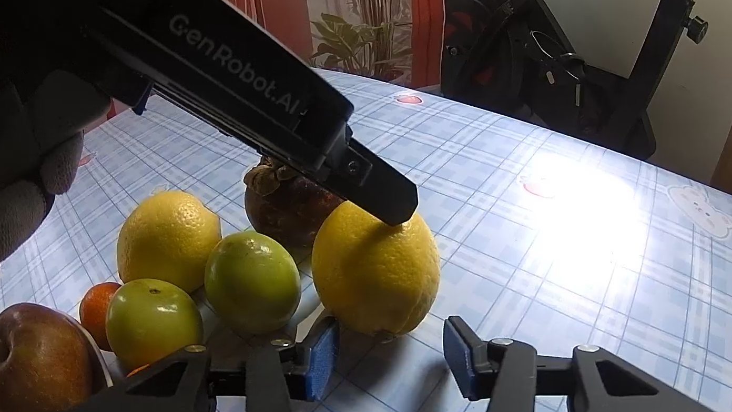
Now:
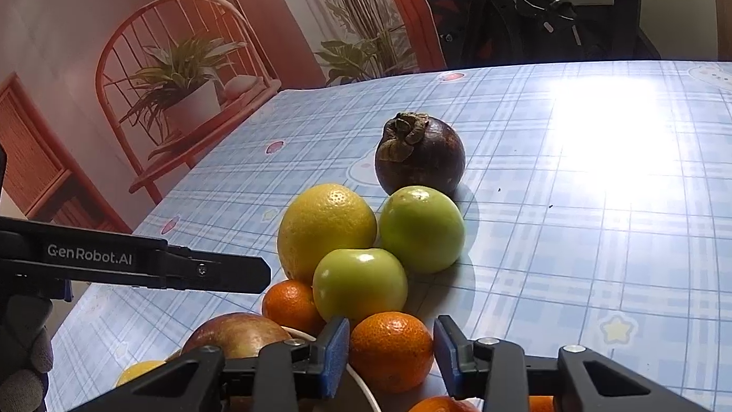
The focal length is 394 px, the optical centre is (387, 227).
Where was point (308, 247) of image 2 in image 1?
[140, 257]
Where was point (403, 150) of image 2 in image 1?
[267, 184]
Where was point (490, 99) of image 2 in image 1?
[428, 140]
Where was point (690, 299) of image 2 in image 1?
out of view
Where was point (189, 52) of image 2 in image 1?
out of view
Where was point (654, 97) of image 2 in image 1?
[612, 208]
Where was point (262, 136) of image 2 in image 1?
hidden
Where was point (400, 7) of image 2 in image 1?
[415, 5]
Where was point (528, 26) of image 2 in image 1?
[531, 68]
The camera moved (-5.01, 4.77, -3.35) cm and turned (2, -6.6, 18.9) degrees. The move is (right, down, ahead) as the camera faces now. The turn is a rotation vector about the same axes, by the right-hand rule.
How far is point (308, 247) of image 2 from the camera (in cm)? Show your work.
In image 1: (140, 257)
Lens distortion: too large to triangulate
Depth ≈ 21.4 cm
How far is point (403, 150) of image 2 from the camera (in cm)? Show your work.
In image 1: (267, 184)
Lens distortion: small
With the camera's turn undone = (267, 184) rotated by (-2, 6.6, -18.9) degrees = (310, 231)
Shift in x = 310 − 403 = -93 px
Pixels from centre = 310 − 387 = -77 px
Depth = (focal length × move right − pixels from centre × move ahead) ÷ shift = (394 × (-5.01) − (-77) × (-3.35)) ÷ (-93) = (-1973.94 − 257.95) ÷ (-93) = -2231.89 ÷ (-93) = 24.0 cm
